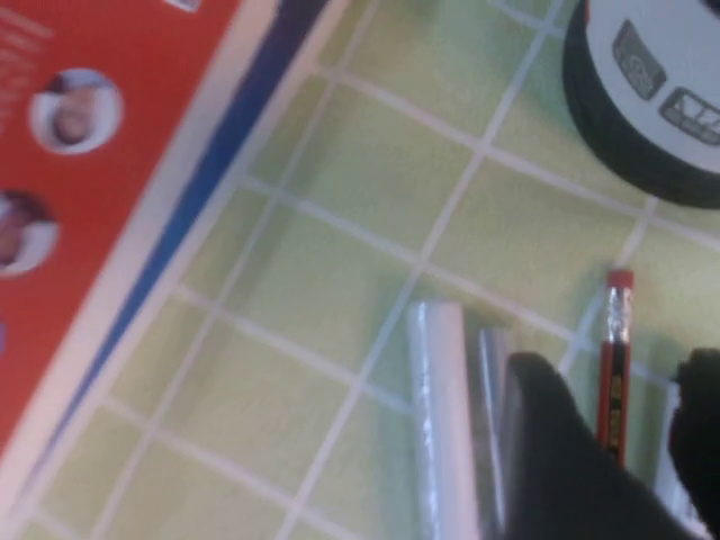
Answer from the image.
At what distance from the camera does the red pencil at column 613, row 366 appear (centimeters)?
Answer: Around 18.7 centimeters.
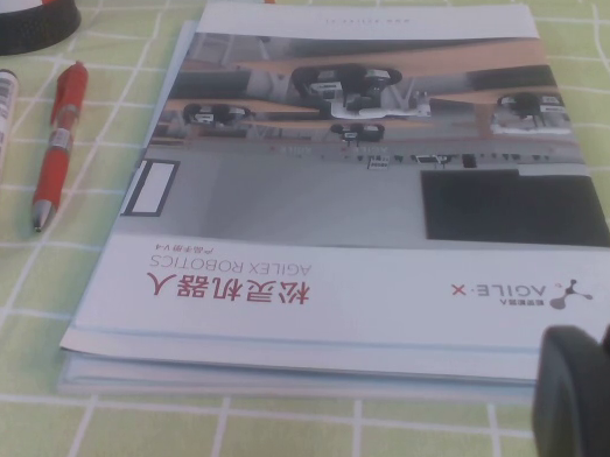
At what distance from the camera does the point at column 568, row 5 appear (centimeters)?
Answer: Around 48.4 centimeters.
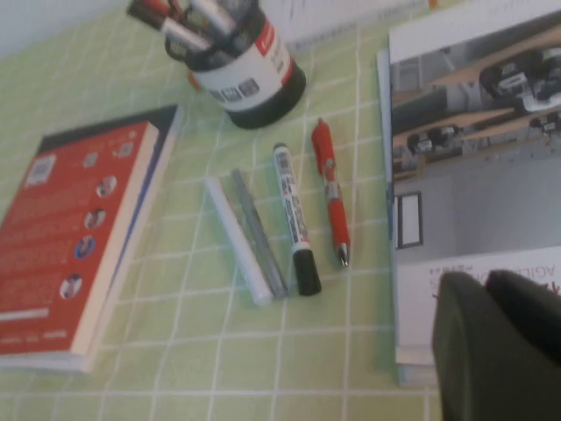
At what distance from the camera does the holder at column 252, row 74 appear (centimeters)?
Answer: Around 43.4 centimeters.
